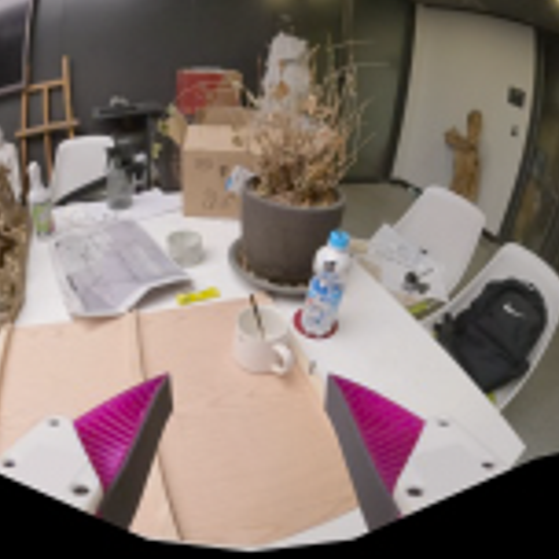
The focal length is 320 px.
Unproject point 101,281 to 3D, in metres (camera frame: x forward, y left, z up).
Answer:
(0.634, 0.392, -0.009)

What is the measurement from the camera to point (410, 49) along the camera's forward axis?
3.089 metres

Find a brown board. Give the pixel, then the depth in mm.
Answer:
(200, 395), 466 mm

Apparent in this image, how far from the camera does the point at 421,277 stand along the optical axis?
1.315 metres

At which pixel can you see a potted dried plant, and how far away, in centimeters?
[296,189], 63.6 centimeters

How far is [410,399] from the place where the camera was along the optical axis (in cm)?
50.6

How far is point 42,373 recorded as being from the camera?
16.51 inches

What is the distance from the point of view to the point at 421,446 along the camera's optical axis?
3.45 inches

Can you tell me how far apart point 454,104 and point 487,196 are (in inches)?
45.64

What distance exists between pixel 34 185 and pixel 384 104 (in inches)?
152.78

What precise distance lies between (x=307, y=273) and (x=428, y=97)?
12.794 ft

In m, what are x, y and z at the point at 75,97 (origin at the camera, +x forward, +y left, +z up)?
(1.727, 1.490, 1.337)

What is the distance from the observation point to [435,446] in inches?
3.36

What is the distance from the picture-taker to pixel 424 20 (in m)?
2.744

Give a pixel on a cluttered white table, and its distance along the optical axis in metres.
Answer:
[428, 347], 0.617 metres

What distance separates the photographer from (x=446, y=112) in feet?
10.210

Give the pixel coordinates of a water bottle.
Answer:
(325, 288)

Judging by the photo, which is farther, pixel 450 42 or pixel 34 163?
pixel 450 42

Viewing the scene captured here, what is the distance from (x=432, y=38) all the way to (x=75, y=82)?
4.002 meters

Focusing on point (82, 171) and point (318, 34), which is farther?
point (318, 34)

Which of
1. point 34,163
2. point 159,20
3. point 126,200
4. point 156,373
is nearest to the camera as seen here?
point 156,373
